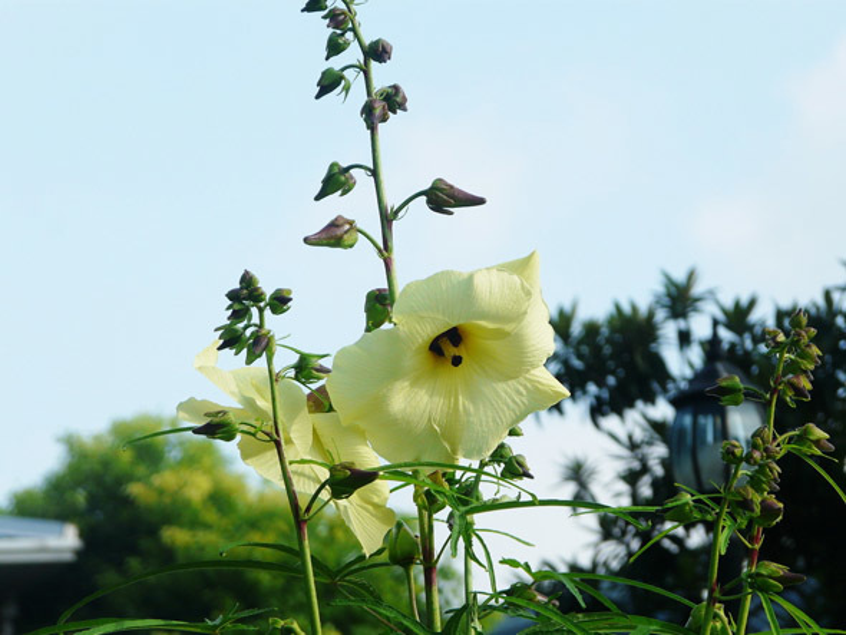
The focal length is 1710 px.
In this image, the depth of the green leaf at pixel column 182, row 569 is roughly 113.3cm.
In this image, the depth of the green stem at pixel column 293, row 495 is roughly 107.0cm.
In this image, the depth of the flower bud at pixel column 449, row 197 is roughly 123.8cm.
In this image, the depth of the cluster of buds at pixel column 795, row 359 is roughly 119.6cm.
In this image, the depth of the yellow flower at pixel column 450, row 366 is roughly 120.0cm.
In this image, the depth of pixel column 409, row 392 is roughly 117.4cm.
